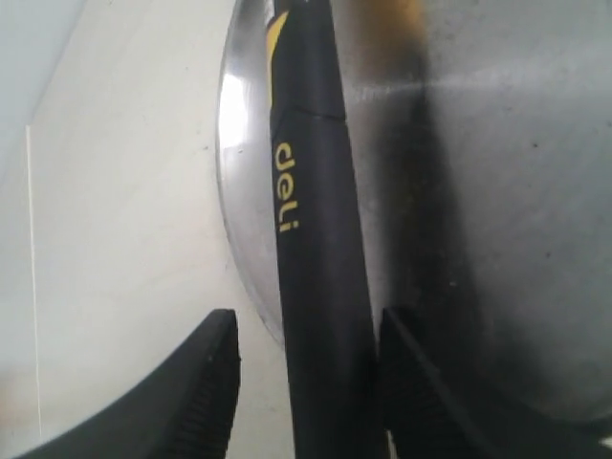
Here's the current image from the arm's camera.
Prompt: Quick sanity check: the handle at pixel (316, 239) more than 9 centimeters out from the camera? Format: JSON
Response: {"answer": true}

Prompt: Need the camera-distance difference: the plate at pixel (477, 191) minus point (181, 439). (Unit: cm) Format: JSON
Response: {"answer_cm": 5.9}

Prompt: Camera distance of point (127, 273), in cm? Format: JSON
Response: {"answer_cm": 33.9}

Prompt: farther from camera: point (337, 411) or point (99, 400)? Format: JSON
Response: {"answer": "point (99, 400)"}

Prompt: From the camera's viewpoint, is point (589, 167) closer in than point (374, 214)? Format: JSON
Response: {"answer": true}

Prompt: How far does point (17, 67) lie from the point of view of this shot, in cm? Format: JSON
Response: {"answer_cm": 54.6}

